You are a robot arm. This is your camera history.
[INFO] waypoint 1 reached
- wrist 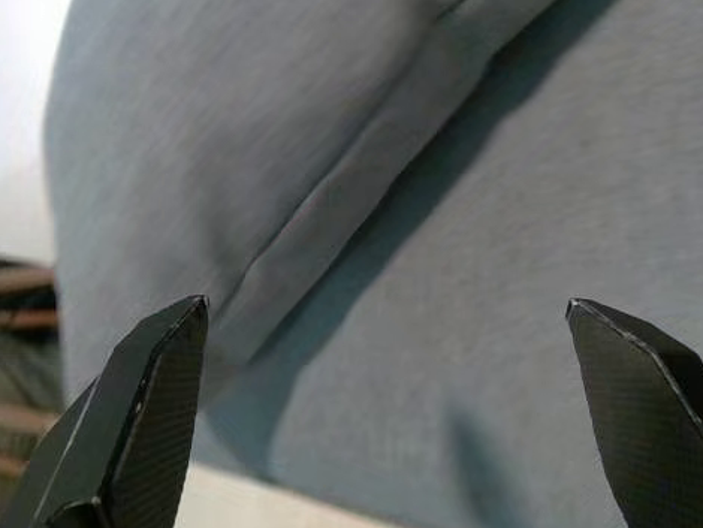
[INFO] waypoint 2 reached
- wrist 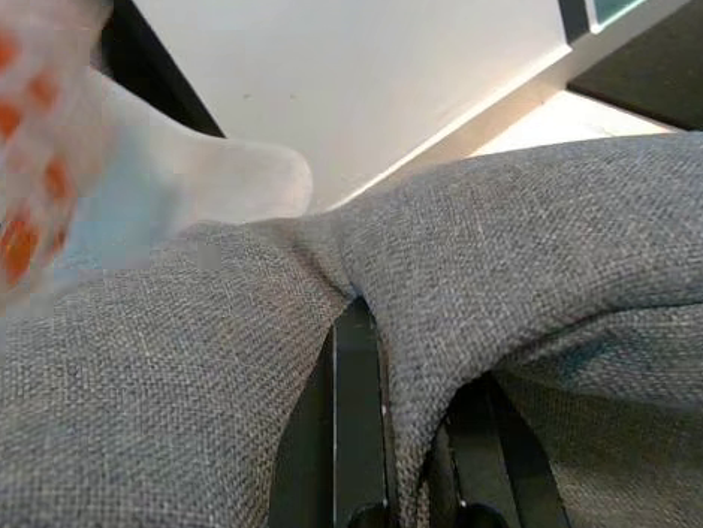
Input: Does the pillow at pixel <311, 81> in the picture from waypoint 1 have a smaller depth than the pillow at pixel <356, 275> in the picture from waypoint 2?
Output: No
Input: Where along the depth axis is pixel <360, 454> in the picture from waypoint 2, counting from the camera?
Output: 7.1 cm
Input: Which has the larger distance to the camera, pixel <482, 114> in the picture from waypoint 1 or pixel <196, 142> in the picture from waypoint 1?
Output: Pixel <482, 114> in the picture from waypoint 1
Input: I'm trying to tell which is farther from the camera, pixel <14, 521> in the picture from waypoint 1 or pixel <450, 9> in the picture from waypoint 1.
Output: Pixel <450, 9> in the picture from waypoint 1
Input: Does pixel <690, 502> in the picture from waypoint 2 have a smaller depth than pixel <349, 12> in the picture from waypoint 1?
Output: Yes
